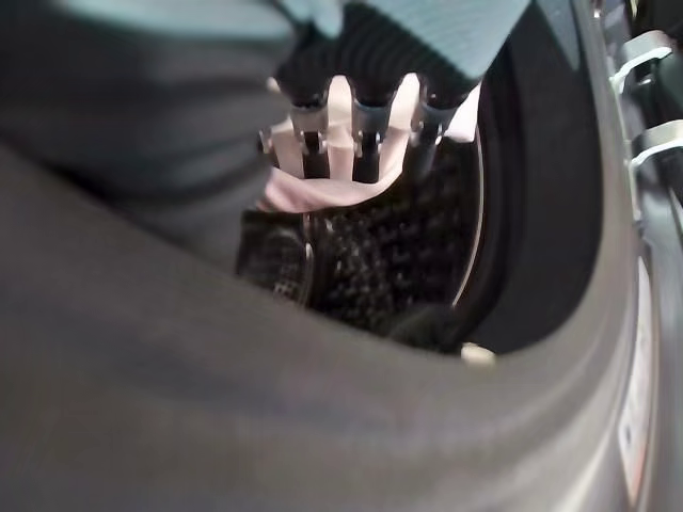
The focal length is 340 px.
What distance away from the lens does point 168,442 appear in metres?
0.04

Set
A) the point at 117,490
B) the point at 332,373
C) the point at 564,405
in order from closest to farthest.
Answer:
the point at 117,490
the point at 332,373
the point at 564,405

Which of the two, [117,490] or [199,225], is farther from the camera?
[199,225]

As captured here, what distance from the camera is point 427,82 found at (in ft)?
0.26

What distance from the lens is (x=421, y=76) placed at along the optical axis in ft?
0.26

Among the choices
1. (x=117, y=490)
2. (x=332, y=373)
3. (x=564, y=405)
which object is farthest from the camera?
(x=564, y=405)

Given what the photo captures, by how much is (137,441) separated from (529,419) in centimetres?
8.5

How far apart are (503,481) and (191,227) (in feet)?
0.27

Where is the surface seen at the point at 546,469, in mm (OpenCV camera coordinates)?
(55, 49, 84)

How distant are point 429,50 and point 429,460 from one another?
0.08m

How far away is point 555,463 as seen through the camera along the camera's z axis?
0.09 metres

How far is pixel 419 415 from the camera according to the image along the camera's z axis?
67 mm

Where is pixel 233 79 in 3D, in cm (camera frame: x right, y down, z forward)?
(-1.4, -2.9, 5.1)

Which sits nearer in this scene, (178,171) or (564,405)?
(178,171)

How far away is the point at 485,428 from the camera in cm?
7.4

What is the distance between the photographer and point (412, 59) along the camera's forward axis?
0.07m

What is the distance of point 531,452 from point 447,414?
0.098 feet

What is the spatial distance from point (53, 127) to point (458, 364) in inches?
3.35

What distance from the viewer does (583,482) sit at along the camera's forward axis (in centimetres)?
9.5

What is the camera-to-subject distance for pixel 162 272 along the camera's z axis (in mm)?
51

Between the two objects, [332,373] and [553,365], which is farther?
[553,365]

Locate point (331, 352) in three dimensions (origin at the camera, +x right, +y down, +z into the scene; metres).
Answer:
(0.001, 0.015, 0.061)

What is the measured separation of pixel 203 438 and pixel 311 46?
6.9cm
